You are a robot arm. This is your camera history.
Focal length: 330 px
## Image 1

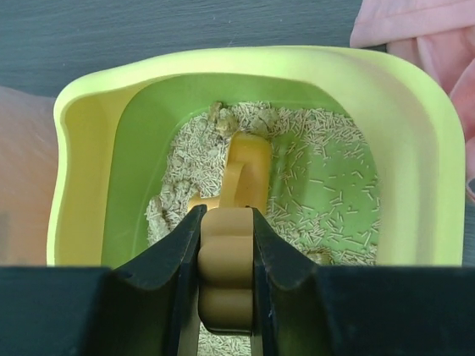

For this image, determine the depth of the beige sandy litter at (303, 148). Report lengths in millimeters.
286 millimetres
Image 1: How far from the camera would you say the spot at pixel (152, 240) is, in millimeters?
345 millimetres
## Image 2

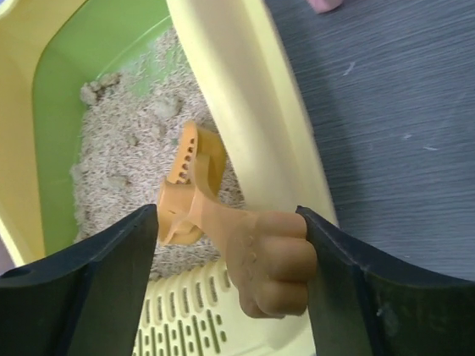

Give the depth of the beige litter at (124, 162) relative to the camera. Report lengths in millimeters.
353 millimetres
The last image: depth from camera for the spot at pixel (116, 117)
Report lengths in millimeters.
380 millimetres
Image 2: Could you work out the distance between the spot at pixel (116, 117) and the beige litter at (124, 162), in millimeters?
63 millimetres
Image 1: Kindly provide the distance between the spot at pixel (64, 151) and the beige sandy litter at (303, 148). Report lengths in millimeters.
188 millimetres
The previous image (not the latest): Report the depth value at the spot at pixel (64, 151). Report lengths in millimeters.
239 millimetres
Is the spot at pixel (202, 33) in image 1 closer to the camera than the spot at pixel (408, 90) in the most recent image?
No
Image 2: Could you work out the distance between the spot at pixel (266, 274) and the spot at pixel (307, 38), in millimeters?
235 millimetres
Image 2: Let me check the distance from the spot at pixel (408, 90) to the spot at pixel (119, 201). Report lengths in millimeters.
281 millimetres
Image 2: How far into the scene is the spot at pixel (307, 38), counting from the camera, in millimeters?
291 millimetres
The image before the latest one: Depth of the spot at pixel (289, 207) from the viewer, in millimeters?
291 millimetres
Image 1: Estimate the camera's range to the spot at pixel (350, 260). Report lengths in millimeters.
266 millimetres
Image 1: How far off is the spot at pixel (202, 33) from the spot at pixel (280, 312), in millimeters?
354 millimetres
